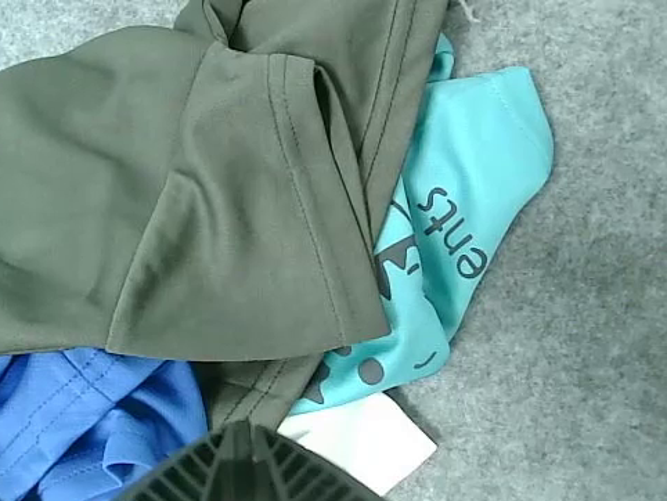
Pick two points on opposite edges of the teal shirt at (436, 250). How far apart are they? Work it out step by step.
True size ~ 14.3 cm
Edge pixels: (381, 390), (510, 68)
Size in the image = sqrt((510 - 381)**2 + (390 - 68)**2) = 347 px
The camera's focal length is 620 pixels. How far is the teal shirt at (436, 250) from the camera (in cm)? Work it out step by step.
Depth = focal length * true size / size in the image = 620 * 14.3 / 347 = 25.6 cm
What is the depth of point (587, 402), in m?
0.263
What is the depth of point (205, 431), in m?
0.227
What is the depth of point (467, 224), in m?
0.257
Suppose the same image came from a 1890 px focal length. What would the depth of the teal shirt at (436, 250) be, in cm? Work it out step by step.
Depth = focal length * true size / size in the image = 1890 * 14.3 / 347 = 77.9 cm
